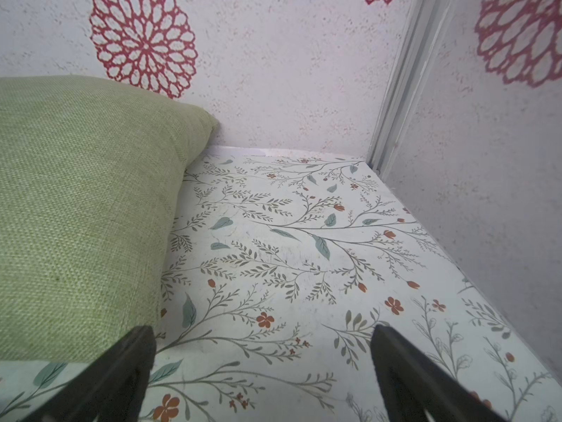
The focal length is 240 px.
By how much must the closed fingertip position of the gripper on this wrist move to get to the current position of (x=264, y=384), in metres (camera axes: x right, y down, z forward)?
(-0.006, 0.070, 0.079)

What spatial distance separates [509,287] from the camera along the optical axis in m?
0.304

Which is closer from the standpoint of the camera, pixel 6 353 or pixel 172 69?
pixel 6 353

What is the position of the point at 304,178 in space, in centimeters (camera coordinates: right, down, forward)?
(3.9, -5.5, 42.4)

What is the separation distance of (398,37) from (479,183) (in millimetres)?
278

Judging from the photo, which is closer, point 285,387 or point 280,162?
point 285,387

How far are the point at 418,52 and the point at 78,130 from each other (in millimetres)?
507

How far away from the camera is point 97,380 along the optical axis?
6.2 cm

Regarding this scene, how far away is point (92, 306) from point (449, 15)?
0.557m

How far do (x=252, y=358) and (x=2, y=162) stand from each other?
0.713ft

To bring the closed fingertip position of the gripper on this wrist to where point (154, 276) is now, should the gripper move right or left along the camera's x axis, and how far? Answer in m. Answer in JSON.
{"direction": "left", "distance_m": 0.082}

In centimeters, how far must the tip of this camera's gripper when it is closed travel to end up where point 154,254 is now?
11.6

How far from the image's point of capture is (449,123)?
0.386 meters

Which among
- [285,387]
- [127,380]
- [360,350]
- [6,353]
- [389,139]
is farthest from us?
[389,139]

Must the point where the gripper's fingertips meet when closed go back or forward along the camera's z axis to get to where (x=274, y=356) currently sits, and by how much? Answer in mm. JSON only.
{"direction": "forward", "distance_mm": 95}

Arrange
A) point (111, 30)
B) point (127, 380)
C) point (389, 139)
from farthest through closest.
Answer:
point (389, 139) → point (111, 30) → point (127, 380)

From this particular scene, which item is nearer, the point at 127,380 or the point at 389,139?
the point at 127,380

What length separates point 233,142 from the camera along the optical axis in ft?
1.633

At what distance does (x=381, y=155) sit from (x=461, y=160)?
173mm

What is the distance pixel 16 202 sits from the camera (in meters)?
0.128

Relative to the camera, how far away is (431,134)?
418mm

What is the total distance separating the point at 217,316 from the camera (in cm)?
21.0

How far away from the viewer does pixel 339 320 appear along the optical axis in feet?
0.728

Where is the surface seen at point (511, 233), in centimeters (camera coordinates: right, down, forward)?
(27.1, 2.5, 30.3)

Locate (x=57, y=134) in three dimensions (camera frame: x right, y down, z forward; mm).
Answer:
(-176, -56, 169)

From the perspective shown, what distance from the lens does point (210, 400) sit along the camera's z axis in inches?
6.40

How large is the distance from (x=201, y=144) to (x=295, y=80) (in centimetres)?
21.8
